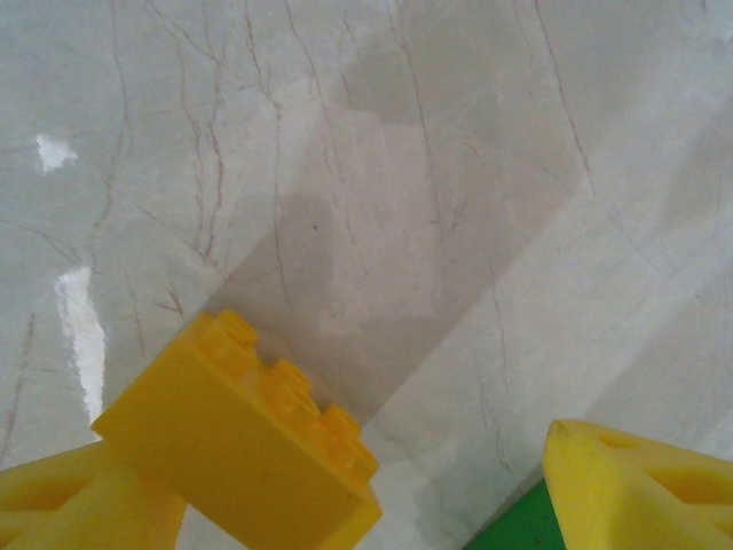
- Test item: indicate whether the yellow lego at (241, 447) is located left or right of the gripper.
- The answer is left.
